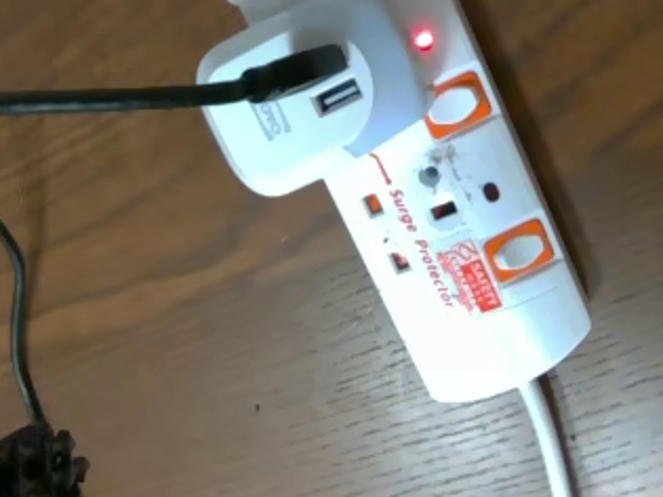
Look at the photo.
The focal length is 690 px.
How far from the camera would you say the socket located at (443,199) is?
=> 23.0cm.
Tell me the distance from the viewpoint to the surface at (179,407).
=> 33.2cm.
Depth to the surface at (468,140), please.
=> 22.2cm.
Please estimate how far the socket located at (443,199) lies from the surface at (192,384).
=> 16.0cm.
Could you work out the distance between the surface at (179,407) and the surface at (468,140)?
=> 19.4cm.
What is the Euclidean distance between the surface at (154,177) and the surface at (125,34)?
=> 5.9cm.
